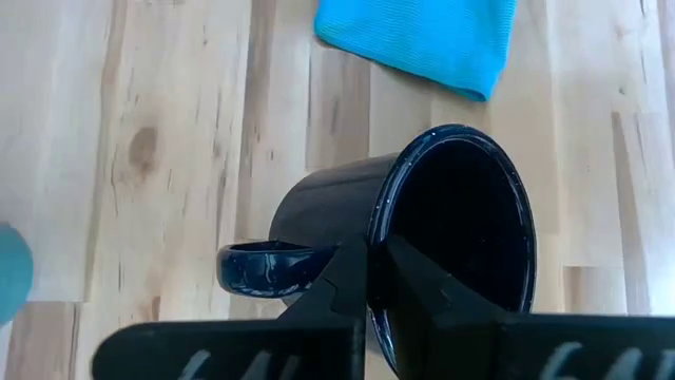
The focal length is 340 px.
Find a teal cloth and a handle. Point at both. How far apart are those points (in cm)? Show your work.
Teal cloth: pixel (15, 251), depth ≈ 21.0 cm
Handle: pixel (268, 269), depth ≈ 10.1 cm
Difference in the image plane ≈ 18.3 cm
Depth difference = 21.0 − 10.1 = 10.9 cm
Total distance = √(difference in the image plane² + depth difference²) = √(18.3² + 10.9²) = 21.3 cm
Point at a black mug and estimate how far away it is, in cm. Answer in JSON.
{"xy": [439, 194], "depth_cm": 15.2}
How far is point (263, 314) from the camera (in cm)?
22.1
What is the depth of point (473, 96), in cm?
24.7
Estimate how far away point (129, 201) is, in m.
0.227
